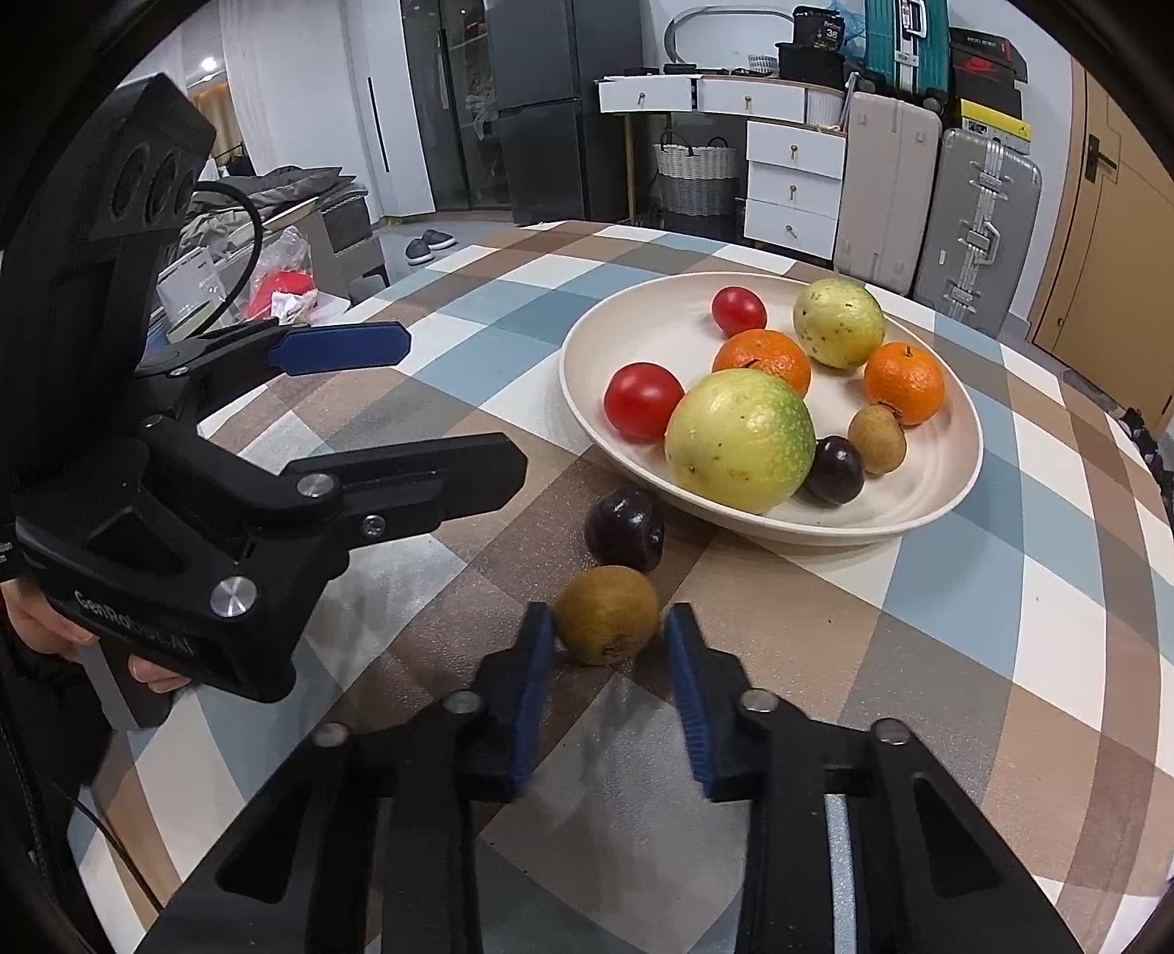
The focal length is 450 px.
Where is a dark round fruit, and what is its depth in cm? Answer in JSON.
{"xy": [625, 521], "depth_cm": 13.1}
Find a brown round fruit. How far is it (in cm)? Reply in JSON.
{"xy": [609, 610], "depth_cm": 11.2}
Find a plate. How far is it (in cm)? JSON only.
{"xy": [658, 323], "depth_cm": 23.8}
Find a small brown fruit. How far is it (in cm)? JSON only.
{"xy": [874, 428], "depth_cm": 14.9}
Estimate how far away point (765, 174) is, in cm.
116.2
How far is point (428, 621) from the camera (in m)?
0.140
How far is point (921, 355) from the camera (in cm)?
16.4
